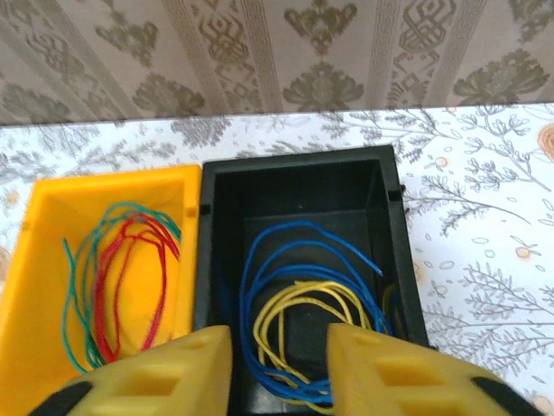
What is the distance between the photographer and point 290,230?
0.916ft

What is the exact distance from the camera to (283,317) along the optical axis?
254mm

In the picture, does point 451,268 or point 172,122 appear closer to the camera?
point 451,268

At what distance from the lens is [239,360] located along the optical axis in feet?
0.789

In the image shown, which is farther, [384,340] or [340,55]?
[340,55]

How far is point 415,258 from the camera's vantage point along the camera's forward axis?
26.2cm

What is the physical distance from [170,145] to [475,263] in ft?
0.910

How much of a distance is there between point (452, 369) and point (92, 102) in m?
0.365

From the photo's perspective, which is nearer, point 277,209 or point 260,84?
point 277,209

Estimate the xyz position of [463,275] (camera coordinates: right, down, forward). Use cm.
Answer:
(13.4, 4.9, 25.2)

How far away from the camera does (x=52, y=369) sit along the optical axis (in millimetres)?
211

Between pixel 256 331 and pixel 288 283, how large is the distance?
4.2 centimetres

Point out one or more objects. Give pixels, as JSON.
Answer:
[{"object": "blue cable", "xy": [244, 302]}, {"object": "yellow cable", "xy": [302, 290]}, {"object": "green cord", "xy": [72, 283]}, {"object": "red cord", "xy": [164, 272]}]

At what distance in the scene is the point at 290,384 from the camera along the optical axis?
23.0cm

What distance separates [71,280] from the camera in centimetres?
24.6

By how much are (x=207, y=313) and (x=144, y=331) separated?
0.104 m

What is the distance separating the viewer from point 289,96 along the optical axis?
1.020 feet

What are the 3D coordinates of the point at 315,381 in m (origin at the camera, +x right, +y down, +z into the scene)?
(0.025, 0.115, 0.233)
